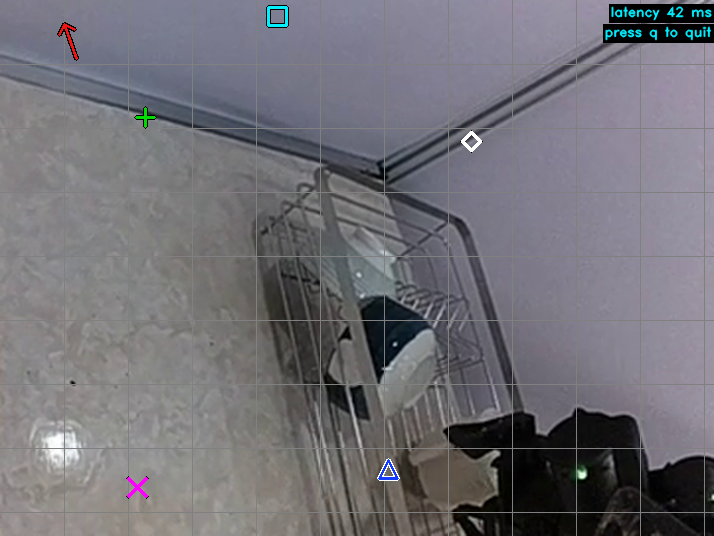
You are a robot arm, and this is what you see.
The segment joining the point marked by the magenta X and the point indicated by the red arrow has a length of 14.8 inches.
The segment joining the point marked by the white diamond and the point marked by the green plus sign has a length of 21.1 inches.
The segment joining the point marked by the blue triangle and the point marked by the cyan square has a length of 16.3 inches.
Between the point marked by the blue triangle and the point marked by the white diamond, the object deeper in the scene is the point marked by the white diamond.
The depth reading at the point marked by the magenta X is 18.4 inches.
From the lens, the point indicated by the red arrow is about 20.6 inches away.
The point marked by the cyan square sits 24.5 inches from the camera.
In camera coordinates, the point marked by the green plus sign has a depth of 24.8 inches.
